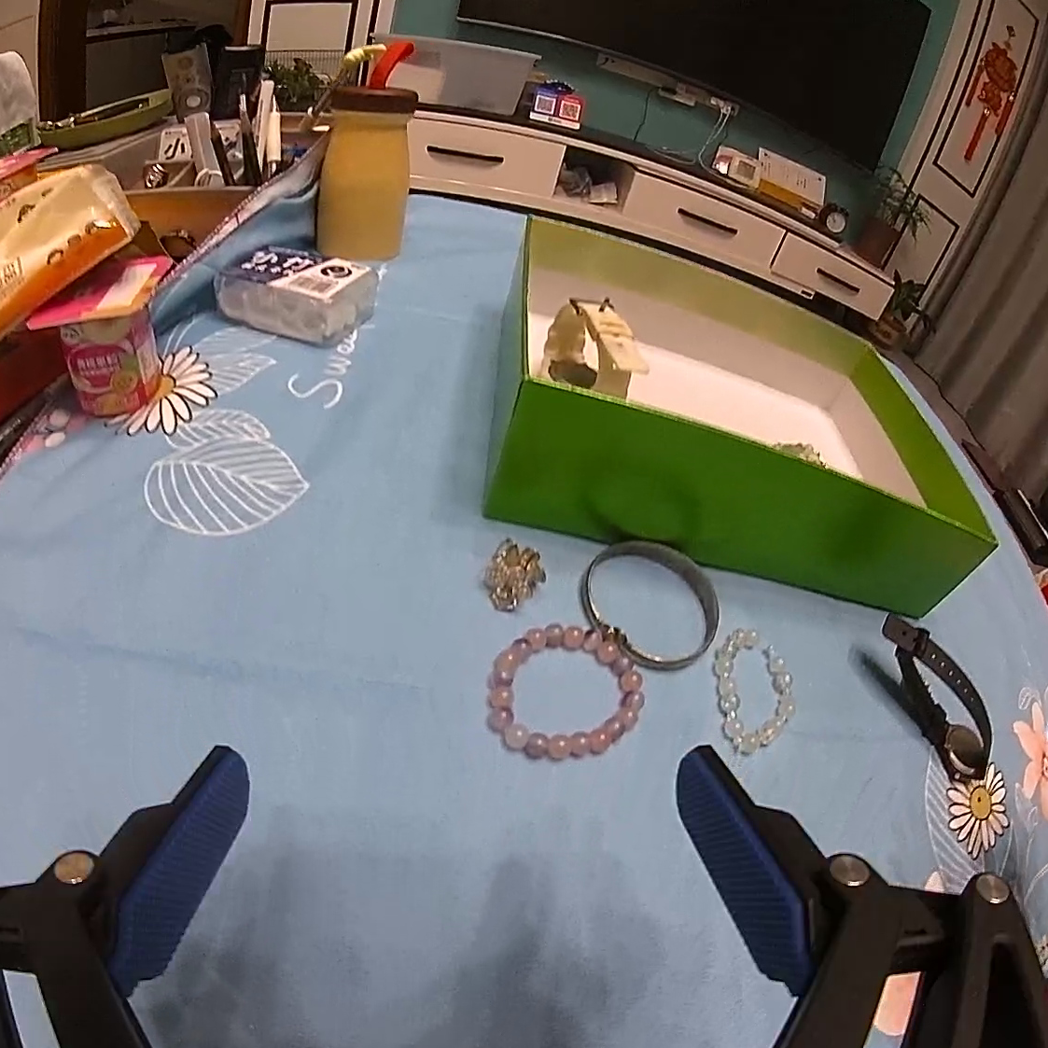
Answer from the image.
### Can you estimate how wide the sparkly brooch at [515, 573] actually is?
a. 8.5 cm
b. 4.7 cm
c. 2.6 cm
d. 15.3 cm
c

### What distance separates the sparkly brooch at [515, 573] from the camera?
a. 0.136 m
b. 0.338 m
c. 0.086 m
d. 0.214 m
d

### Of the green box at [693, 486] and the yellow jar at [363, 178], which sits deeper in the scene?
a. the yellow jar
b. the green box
a

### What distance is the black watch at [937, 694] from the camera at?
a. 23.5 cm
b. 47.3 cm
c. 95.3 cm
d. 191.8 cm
a

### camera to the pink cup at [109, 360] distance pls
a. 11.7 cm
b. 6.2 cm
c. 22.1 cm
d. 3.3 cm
c

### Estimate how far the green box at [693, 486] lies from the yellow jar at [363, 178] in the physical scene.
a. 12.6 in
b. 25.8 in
a

